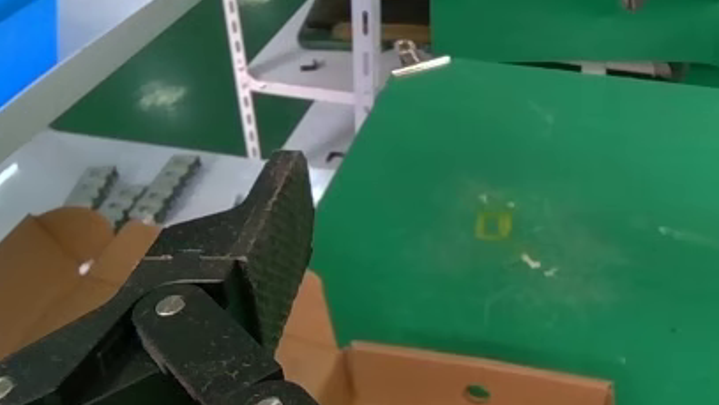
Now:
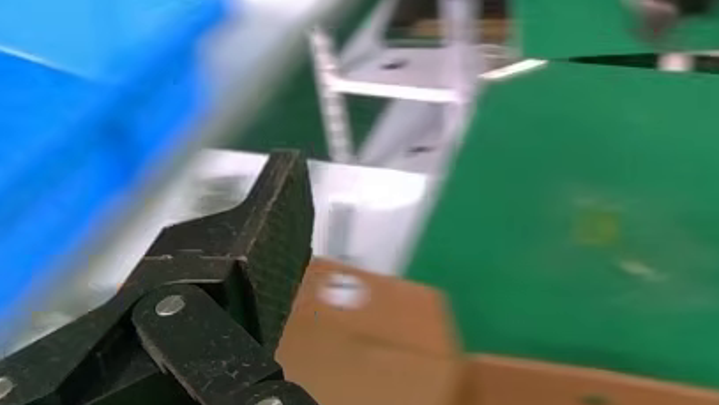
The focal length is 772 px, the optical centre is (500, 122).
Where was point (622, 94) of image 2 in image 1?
[529, 92]
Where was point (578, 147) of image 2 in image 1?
[482, 143]
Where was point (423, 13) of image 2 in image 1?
[341, 15]
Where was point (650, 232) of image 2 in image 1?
[548, 227]
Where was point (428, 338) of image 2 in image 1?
[308, 325]
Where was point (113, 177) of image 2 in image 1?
out of view
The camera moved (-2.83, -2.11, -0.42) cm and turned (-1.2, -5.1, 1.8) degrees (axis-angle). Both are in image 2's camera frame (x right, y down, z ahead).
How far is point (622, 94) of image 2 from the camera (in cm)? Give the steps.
Match in image 1: (529, 92)
Lens distortion: small
Without the rotation = (529, 92) rotated by (1.2, 5.1, -1.8) degrees = (597, 74)
Shift in x = 597 - 622 = -25 px
Pixels from centre = 597 - 500 = 97 px
Depth = (focal length * move right - pixels from centre * move ahead) / shift = (772 * (-2.83) - 97 * (-0.42)) / (-25) = (-2184.76 - (-40.74)) / (-25) = -2144.02 / (-25) = 85.8 cm
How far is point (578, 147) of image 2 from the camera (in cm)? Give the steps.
Match in image 1: (482, 143)
Lens distortion: small
Without the rotation = (482, 143) rotated by (1.2, 5.1, -1.8) degrees = (551, 126)
Shift in x = 551 - 578 = -27 px
Pixels from centre = 551 - 500 = 51 px
Depth = (focal length * move right - pixels from centre * move ahead) / shift = (772 * (-2.83) - 51 * (-0.42)) / (-27) = (-2184.76 - (-21.42)) / (-27) = -2163.34 / (-27) = 80.1 cm
